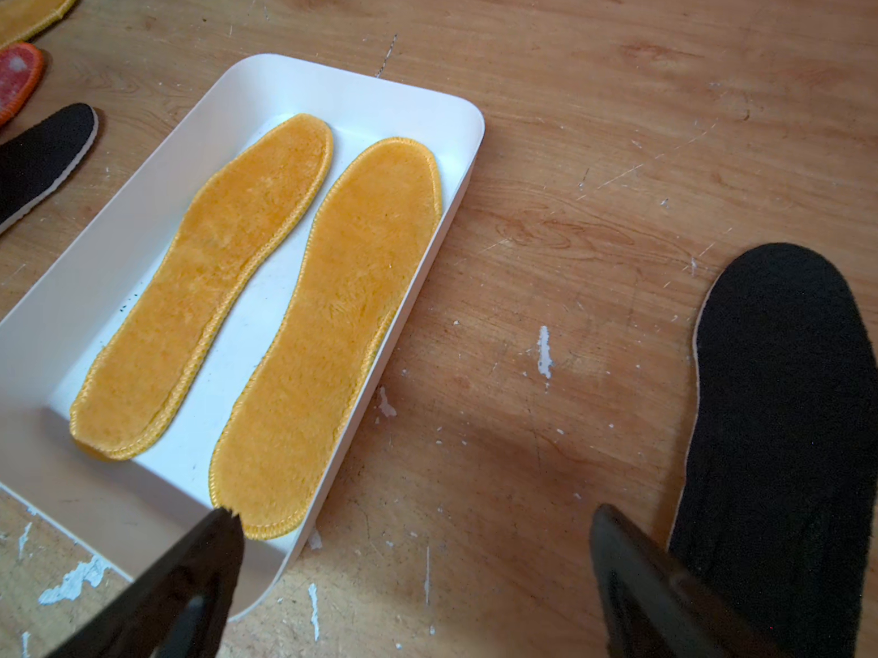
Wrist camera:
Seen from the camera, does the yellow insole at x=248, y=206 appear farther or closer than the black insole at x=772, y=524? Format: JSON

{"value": "farther"}

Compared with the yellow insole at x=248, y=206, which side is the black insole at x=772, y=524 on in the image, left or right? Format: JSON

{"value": "right"}

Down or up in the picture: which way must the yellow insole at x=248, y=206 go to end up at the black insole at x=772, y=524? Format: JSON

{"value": "down"}

